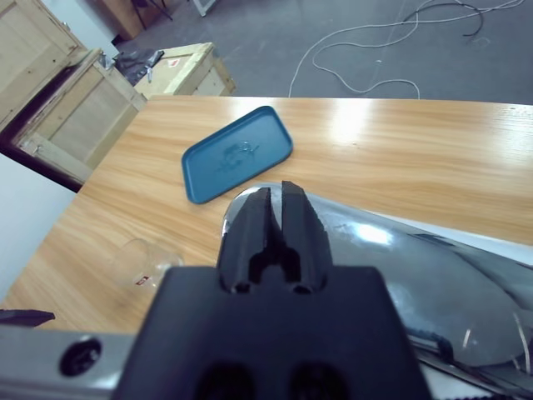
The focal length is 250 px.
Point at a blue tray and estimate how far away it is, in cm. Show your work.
Pixel: (239, 163)
Opposite edges: (184, 183), (284, 126)
Span in pixels = √((284 − 184)² + (183 − 126)²) = 115 px
True span ≈ 24.0 cm
Depth = focal length × true span ÷ span in pixels = 250 × 24.0 ÷ 115 = 52.2 cm
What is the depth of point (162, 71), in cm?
130.1
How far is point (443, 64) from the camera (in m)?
1.389
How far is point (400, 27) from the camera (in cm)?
166.3
